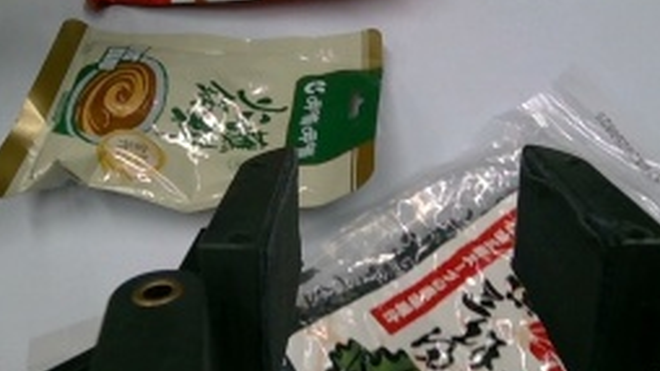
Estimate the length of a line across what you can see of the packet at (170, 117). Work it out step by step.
Actual size ≈ 16.9 cm
Opposite edges: (21, 113), (374, 123)
Size in the image = √((374 − 21)² + (123 − 113)²) = 353 px
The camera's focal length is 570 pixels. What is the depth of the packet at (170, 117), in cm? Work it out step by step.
Distance from the camera = focal length × actual size ÷ size in the image = 570 × 16.9 ÷ 353 = 27.3 cm
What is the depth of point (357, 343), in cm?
19.6
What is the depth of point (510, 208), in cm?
23.6
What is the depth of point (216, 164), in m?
0.271
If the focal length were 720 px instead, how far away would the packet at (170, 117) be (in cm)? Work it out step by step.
Distance from the camera = focal length × actual size ÷ size in the image = 720 × 16.9 ÷ 353 = 34.5 cm
